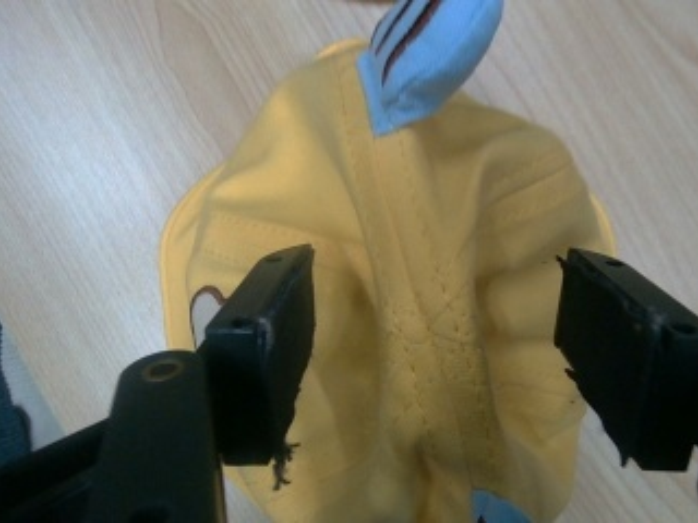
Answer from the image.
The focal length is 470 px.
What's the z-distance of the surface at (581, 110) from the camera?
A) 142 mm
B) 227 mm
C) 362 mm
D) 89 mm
B)
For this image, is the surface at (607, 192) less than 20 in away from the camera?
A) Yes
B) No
A)
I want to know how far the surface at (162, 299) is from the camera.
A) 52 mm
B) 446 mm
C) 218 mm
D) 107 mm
C)
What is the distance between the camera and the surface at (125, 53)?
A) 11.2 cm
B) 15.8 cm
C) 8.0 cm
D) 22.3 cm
D)
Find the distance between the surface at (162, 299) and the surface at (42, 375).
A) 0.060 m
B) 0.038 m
A)
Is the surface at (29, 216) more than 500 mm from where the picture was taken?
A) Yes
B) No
B)
